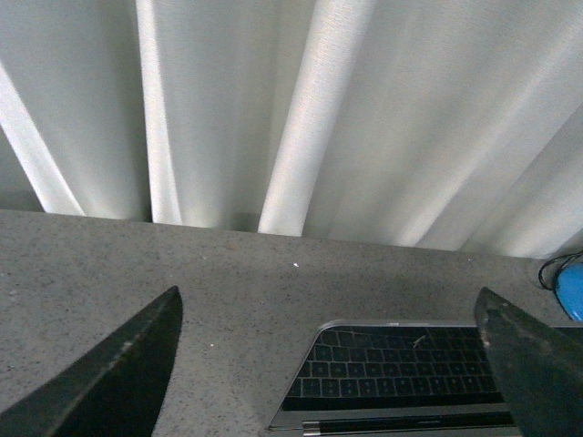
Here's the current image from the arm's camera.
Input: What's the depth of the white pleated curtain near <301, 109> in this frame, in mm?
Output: 323 millimetres
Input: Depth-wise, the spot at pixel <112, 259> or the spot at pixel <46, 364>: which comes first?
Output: the spot at pixel <46, 364>
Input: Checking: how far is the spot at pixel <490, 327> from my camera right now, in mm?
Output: 91 millimetres
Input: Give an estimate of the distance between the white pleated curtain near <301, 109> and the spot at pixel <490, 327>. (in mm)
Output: 268 millimetres
